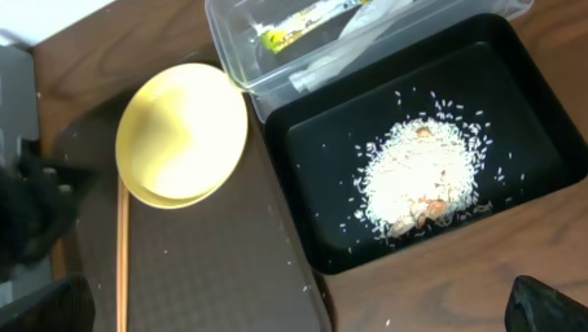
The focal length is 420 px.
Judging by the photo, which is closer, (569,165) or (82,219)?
(569,165)

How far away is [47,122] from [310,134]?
409 millimetres

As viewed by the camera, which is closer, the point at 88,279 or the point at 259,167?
the point at 259,167

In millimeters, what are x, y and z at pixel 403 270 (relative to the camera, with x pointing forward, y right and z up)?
(419, 109, -103)

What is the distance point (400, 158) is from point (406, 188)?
0.106ft

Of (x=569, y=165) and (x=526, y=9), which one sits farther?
(x=526, y=9)

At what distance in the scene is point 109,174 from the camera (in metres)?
0.558

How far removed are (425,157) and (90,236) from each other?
42.8 cm

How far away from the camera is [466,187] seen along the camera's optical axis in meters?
0.415

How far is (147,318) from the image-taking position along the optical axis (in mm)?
493

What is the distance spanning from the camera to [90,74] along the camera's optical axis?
0.615m

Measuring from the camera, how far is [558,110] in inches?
15.07

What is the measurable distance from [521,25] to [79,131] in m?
0.574

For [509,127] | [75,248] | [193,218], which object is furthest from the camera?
[75,248]

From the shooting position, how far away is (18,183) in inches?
13.52

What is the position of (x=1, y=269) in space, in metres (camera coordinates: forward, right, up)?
(0.341, -0.238, -0.084)

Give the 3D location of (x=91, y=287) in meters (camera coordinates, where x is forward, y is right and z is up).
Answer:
(0.527, -0.254, -0.152)

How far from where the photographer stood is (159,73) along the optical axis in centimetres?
57.4

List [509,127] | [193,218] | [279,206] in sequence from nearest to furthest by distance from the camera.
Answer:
1. [509,127]
2. [279,206]
3. [193,218]

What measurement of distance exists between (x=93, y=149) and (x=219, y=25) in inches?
10.55

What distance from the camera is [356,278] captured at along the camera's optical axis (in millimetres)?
431

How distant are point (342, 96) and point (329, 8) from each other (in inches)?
4.08

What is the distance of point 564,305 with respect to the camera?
77 mm
